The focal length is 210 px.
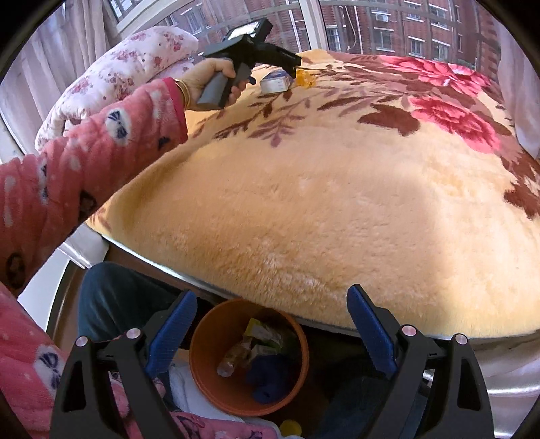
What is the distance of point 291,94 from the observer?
1.083 feet

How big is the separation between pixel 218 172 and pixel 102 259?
124.0cm

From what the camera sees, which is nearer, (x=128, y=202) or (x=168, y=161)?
(x=128, y=202)

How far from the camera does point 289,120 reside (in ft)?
0.948

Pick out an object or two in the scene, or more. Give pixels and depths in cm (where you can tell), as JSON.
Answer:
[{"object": "orange bin", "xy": [203, 365], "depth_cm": 36.0}, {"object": "box", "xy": [275, 82], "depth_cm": 32.3}, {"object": "floral quilt", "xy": [128, 68]}]

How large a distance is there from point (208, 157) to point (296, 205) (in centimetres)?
15.4

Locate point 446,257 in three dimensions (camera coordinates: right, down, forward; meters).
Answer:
(0.126, 0.016, 0.111)

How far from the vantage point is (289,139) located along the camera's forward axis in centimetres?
25.1

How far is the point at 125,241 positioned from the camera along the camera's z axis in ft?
0.797

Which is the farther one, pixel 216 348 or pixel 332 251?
pixel 216 348

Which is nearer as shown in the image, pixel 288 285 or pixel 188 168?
pixel 288 285

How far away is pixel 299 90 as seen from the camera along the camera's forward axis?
335 mm

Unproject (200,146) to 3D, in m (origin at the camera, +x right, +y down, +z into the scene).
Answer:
(-0.109, -0.135, 0.282)

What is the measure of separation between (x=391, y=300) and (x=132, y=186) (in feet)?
1.177

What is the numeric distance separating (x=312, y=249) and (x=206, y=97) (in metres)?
0.240

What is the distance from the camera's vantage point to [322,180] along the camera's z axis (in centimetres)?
17.4

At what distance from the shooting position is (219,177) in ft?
0.698

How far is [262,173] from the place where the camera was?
0.643 feet
